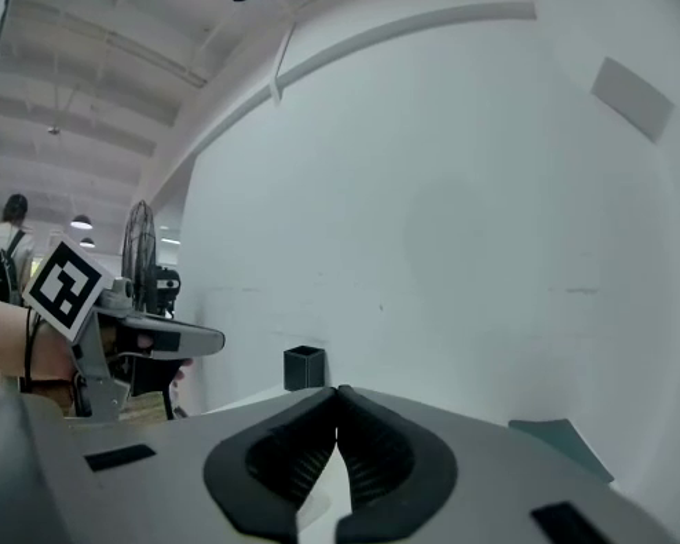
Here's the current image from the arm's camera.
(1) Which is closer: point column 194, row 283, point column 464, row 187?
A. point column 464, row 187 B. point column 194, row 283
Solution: A. point column 464, row 187
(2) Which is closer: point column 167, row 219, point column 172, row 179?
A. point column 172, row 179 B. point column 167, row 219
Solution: A. point column 172, row 179
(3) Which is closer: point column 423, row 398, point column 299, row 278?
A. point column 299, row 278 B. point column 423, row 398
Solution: B. point column 423, row 398
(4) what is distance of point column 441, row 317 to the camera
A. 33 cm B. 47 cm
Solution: B. 47 cm
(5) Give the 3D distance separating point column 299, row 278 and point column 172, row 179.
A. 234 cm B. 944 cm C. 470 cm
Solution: A. 234 cm
